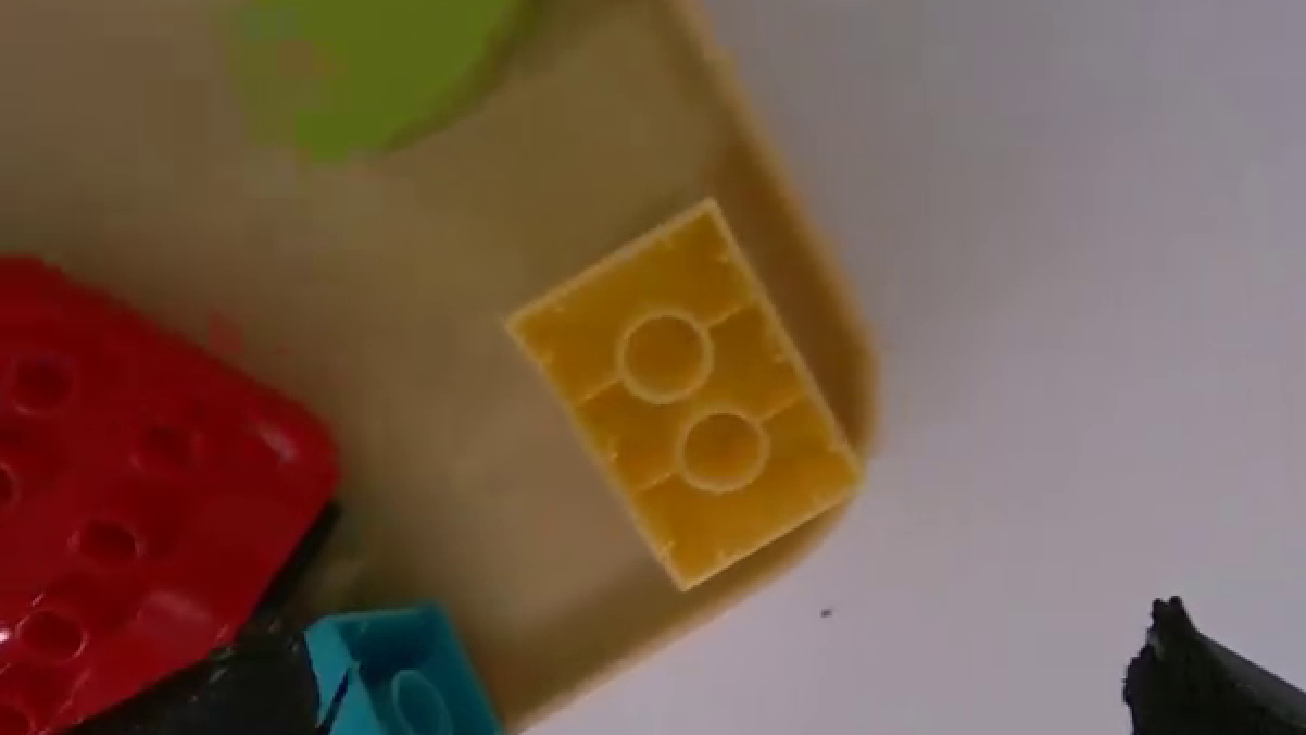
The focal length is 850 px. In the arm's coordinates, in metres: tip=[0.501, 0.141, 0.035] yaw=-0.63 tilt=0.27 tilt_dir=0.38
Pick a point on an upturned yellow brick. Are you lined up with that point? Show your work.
Upturned yellow brick: pixel (689, 405)
Going straight down, the gripper lands at: (685, 546)
Offset right in the image ≈ 0.002 m
Offset up in the image ≈ 0.021 m
Image right, in the arm's axes = (cos(yaw), sin(yaw)) = (cos(-0.63), sin(-0.63)) = (0.808, -0.589)
Image up, in the arm's axes = (-sin(yaw), cos(yaw)) = (0.589, 0.808)
Move = offset right * image right + offset up * image up = 0.002 * (0.808, -0.589) + 0.021 * (0.589, 0.808) = (0.014, 0.016) m
Goal = tip + move = (0.501, 0.141) + (0.014, 0.016) = (0.515, 0.157) m
Length of the move = sqrt(0.014^2 + 0.016^2) = 0.021 m
Lined up (within 0.02 m)? 0.021 >= 0.02, so no
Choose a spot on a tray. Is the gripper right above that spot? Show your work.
Tray: pixel (709, 72)
Going straight down, the gripper lands at: (685, 546)
Offset right in the image ≈ 0.007 m
Offset up in the image ≈ 0.068 m
Image right, in the arm's axes = (cos(yaw), sin(yaw)) = (cos(-0.63), sin(-0.63)) = (0.808, -0.589)
Image up, in the arm's axes = (-sin(yaw), cos(yaw)) = (0.589, 0.808)
Move = offset right * image right + offset up * image up = 0.007 * (0.808, -0.589) + 0.068 * (0.589, 0.808) = (0.046, 0.051) m
Goal = tip + move = (0.501, 0.141) + (0.046, 0.051) = (0.547, 0.192) m
Length of the move = sqrt(0.046^2 + 0.051^2) = 0.069 m
Lined up (within 0.02 m)? 0.069 >= 0.02, so no
